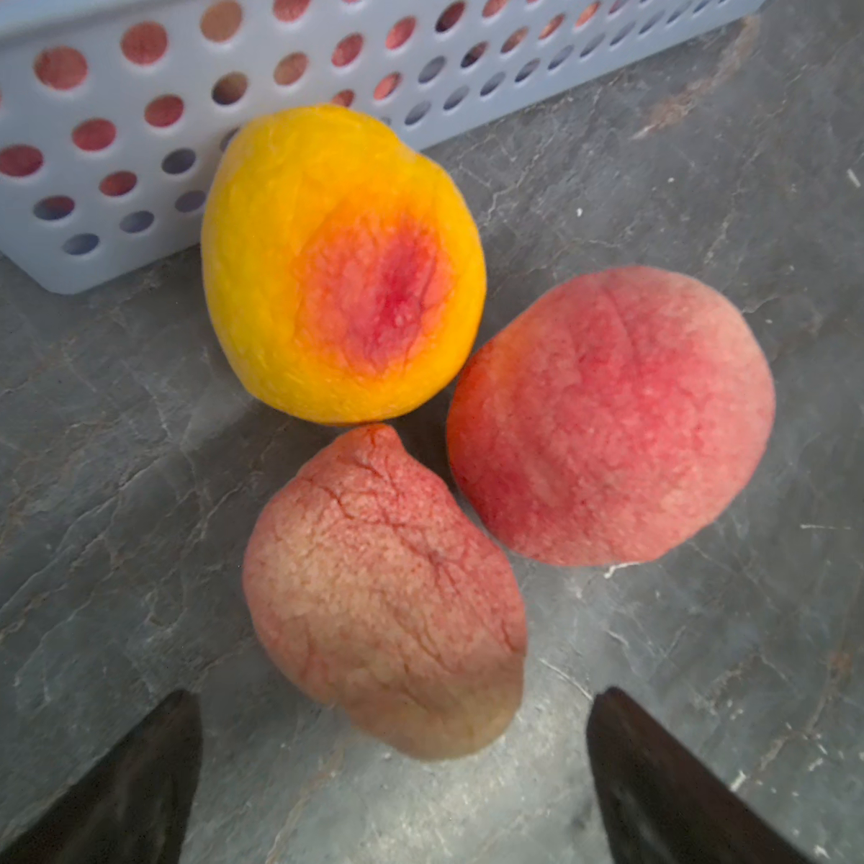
Does the wrinkled pink peach at (379, 589) lie closer than 6cm to the tips of the claw?
yes
Does the basket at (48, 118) lie closer than 30cm to the tips of the claw?
yes
